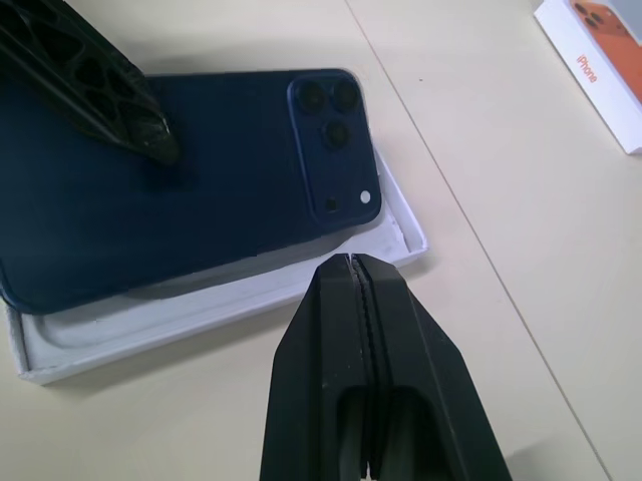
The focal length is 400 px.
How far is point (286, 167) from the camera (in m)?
0.18
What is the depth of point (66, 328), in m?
0.15
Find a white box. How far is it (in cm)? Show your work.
Location: (216, 300)
Edges: (18, 371), (404, 199)
Span in pixels = sqrt((404 - 18)**2 + (371 - 199)**2) = 423 px
Actual span ~ 19.1 cm
Depth = focal length * actual span / span in pixels = 400 * 19.1 / 423 = 18.1 cm
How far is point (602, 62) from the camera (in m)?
0.37
